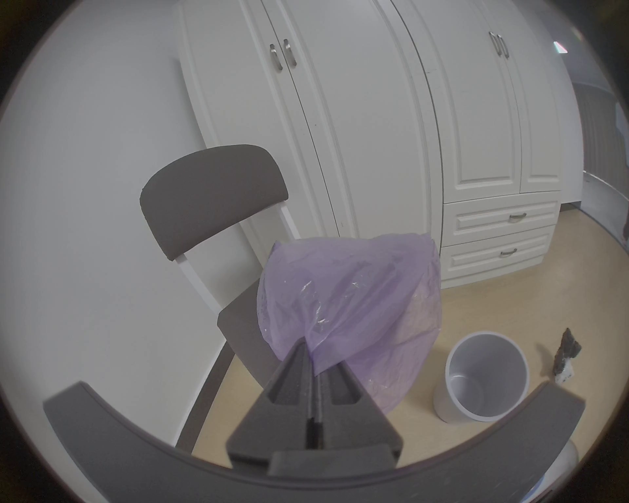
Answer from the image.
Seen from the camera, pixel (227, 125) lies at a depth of four hundred seventy-eight millimetres.
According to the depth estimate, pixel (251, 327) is three hundred eight millimetres from the camera.
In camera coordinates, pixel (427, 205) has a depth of five hundred nineteen millimetres.
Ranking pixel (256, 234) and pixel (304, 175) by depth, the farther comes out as pixel (256, 234).
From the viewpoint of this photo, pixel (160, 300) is four hundred eighty-three millimetres away.
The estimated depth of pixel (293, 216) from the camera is six hundred thirty-six millimetres.
